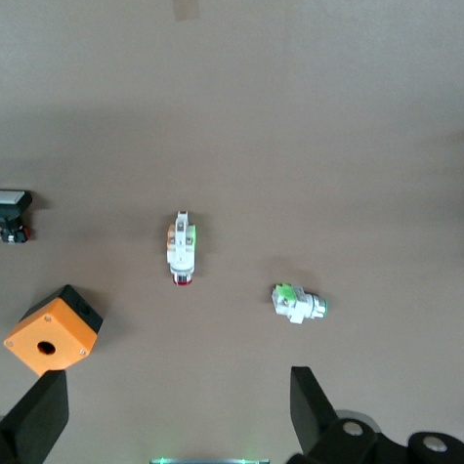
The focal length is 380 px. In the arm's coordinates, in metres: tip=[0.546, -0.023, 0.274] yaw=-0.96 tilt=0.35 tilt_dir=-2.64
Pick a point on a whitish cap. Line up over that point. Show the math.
Whitish cap: pixel (1, 196)
Going straight down, the gripper lands at: (204, 182)
Error right in the picture ≈ -0.223 m
Error up in the picture ≈ -0.006 m
Picture right, in the arm's axes = (cos(yaw), sin(yaw)) = (cos(-0.96), sin(-0.96)) = (0.574, -0.819)
Picture up, in the arm's axes = (-sin(yaw), cos(yaw)) = (0.819, 0.574)
Move = error right × picture right + error up × picture up = -0.223 × (0.574, -0.819) + (-0.006) × (0.819, 0.574) = (-0.133, 0.179) m
Goal = tip + move = (0.546, -0.023) + (-0.133, 0.179) = (0.413, 0.156) m
Length of the move = √((-0.133)² + 0.179²) = 0.223 m
Lined up before moving (within 0.02 m)? 0.223 ≥ 0.02, so no
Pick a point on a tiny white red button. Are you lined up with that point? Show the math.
Tiny white red button: pixel (182, 251)
Going straight down, the gripper lands at: (204, 182)
Error right in the picture ≈ -0.025 m
Error up in the picture ≈ -0.068 m
Picture right, in the arm's axes = (cos(yaw), sin(yaw)) = (cos(-0.96), sin(-0.96)) = (0.574, -0.819)
Picture up, in the arm's axes = (-sin(yaw), cos(yaw)) = (0.819, 0.574)
Move = error right × picture right + error up × picture up = -0.025 × (0.574, -0.819) + (-0.068) × (0.819, 0.574) = (-0.070, -0.019) m
Goal = tip + move = (0.546, -0.023) + (-0.070, -0.019) = (0.476, -0.042) m
Length of the move = √((-0.070)² + (-0.019)²) = 0.073 m
Lined up (within 0.02 m)? 0.073 ≥ 0.02, so no
